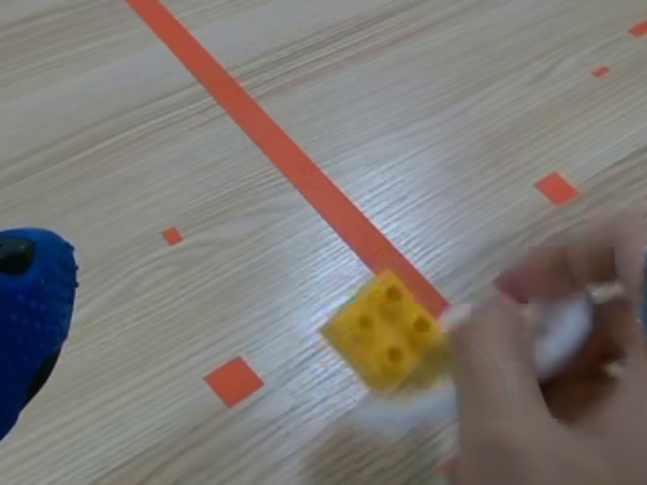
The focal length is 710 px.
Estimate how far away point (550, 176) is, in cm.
41.0
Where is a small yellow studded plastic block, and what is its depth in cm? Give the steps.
Position in the image: (383, 333)
Edge pixels: (354, 300), (428, 384)
Size in pixels = √((428 - 354)² + (384 - 300)²) = 112 px
Real size ≈ 4.1 cm
Depth = focal length · real size / size in pixels = 710 · 4.1 / 112 = 26.0 cm
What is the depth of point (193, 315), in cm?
34.1
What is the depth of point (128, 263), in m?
0.358
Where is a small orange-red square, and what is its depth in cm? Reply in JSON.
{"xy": [232, 379], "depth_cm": 32.1}
